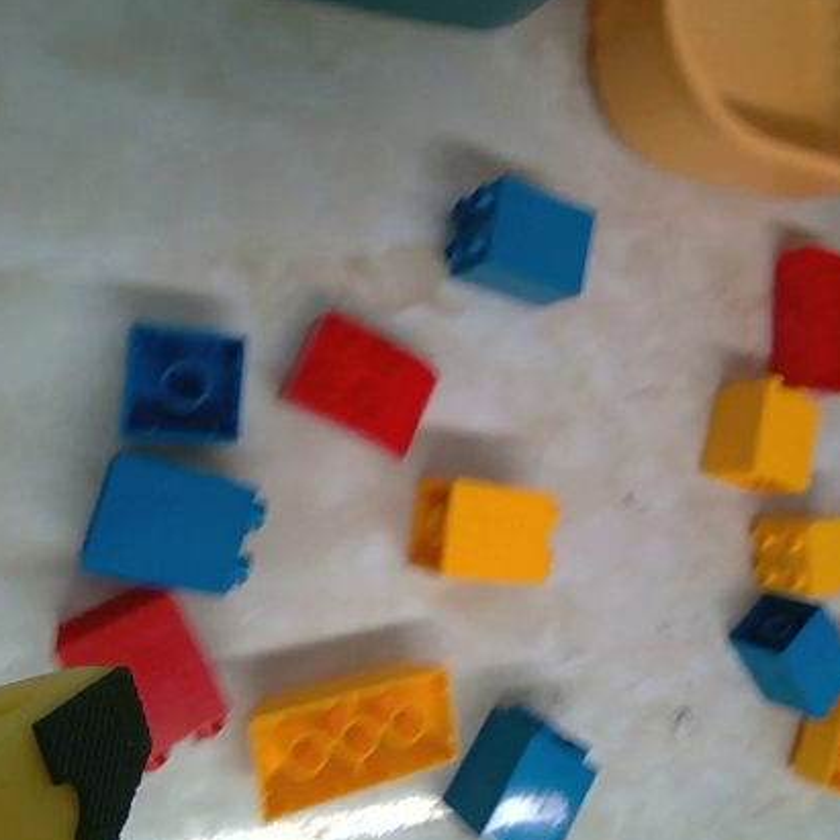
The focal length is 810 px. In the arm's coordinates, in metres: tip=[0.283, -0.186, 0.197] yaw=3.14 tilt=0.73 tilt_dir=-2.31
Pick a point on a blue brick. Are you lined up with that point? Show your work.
Blue brick: at (172, 524)
Where the gripper would land if it went straight down: (251, 570)
Offset right in the image ≈ -0.022 m
Offset up in the image ≈ 0.014 m
Image right, in the arm's axes = (cos(yaw), sin(yaw)) = (cos(3.14), sin(3.14)) = (-1.000, 0.002)
Image up, in the arm's axes = (-sin(yaw), cos(yaw)) = (-0.002, -1.000)
Move = offset right × image right + offset up × image up = -0.022 × (-1.000, 0.002) + 0.014 × (-0.002, -1.000) = (0.022, -0.014) m
Target = tip + move = (0.283, -0.186) + (0.022, -0.014) = (0.305, -0.200) m
Distance to move = √(0.022² + (-0.014)²) = 0.026 m
Lined up (within 0.02 m)? 0.026 ≥ 0.02, so no
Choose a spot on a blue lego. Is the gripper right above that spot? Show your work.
Blue lego: at (518, 789)
Where the gripper would land if it went straight down: (251, 570)
Offset right in the image ≈ 0.086 m
Offset up in the image ≈ -0.077 m
Image right, in the arm's axes = (cos(yaw), sin(yaw)) = (cos(3.14), sin(3.14)) = (-1.000, 0.002)
Image up, in the arm's axes = (-sin(yaw), cos(yaw)) = (-0.002, -1.000)
Move = offset right × image right + offset up × image up = 0.086 × (-1.000, 0.002) + (-0.077) × (-0.002, -1.000) = (-0.086, 0.077) m
Target = tip + move = (0.283, -0.186) + (-0.086, 0.077) = (0.197, -0.109) m
Distance to move = √((-0.086)² + 0.077²) = 0.115 m
Lined up (within 0.02 m)? 0.115 ≥ 0.02, so no
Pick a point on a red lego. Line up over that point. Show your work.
Red lego: at (142, 632)
Where the gripper would land if it went straight down: (251, 570)
Offset right in the image ≈ -0.028 m
Offset up in the image ≈ -0.015 m
Image right, in the arm's axes = (cos(yaw), sin(yaw)) = (cos(3.14), sin(3.14)) = (-1.000, 0.002)
Image up, in the arm's axes = (-sin(yaw), cos(yaw)) = (-0.002, -1.000)
Move = offset right × image right + offset up × image up = -0.028 × (-1.000, 0.002) + (-0.015) × (-0.002, -1.000) = (0.028, 0.015) m
Target = tip + move = (0.283, -0.186) + (0.028, 0.015) = (0.311, -0.171) m
Distance to move = √(0.028² + 0.015²) = 0.032 m
Lined up to begin with (within 0.02 m)? 0.032 ≥ 0.02, so no
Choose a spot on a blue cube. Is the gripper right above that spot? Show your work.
Blue cube: at (791, 646)
Where the gripper would land if it went straight down: (251, 570)
Offset right in the image ≈ 0.211 m
Offset up in the image ≈ -0.043 m
Image right, in the arm's axes = (cos(yaw), sin(yaw)) = (cos(3.14), sin(3.14)) = (-1.000, 0.002)
Image up, in the arm's axes = (-sin(yaw), cos(yaw)) = (-0.002, -1.000)
Move = offset right × image right + offset up × image up = 0.211 × (-1.000, 0.002) + (-0.043) × (-0.002, -1.000) = (-0.211, 0.043) m
Target = tip + move = (0.283, -0.186) + (-0.211, 0.043) = (0.072, -0.143) m
Distance to move = √((-0.211)² + 0.043²) = 0.215 m
Lined up (within 0.02 m)? 0.215 ≥ 0.02, so no
